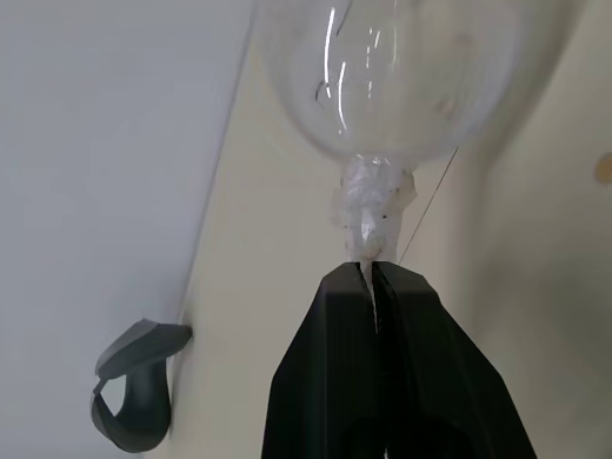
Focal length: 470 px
Input: Report the depth value at pixel (106,373). Measure in centimetres.
Output: About 50.0 centimeters.
Input: What's the z-distance of pixel (187,295) from the camera? Measure in centimetres.
Output: About 61.6 centimeters.
Input: Based on this photo, what's the distance between pixel (267,420) and pixel (361,239)? Measure in centimetres.
Output: About 4.6 centimeters.
